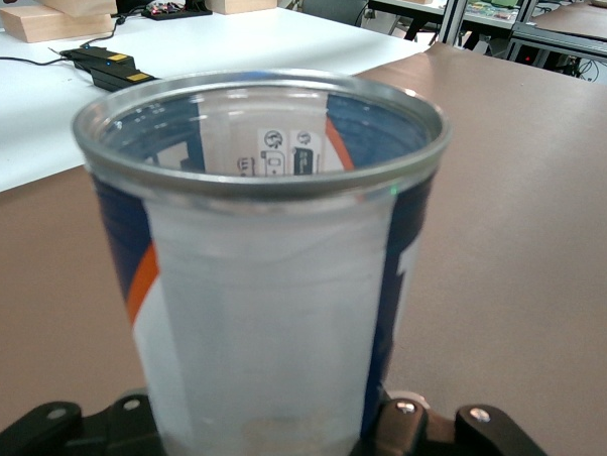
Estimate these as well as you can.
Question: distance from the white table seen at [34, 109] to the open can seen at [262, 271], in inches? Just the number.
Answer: 25.2

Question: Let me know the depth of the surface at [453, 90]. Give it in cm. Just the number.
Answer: 76.8

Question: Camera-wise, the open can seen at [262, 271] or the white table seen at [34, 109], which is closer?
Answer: open can

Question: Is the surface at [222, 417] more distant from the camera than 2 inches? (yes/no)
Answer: Yes.

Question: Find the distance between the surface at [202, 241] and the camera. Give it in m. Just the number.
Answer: 0.071

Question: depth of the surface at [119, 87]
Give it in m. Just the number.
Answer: 0.609

